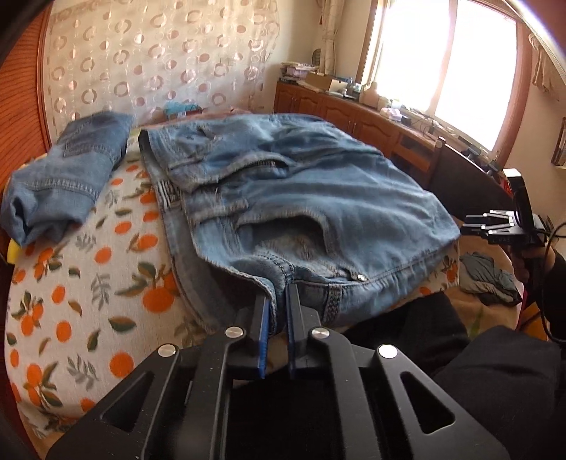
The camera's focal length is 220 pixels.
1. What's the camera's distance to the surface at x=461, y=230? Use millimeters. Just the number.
266
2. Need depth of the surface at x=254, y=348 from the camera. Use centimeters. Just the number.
7.2
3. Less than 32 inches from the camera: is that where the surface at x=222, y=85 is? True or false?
false
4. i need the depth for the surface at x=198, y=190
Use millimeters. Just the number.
219
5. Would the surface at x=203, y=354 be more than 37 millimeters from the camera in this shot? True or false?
true
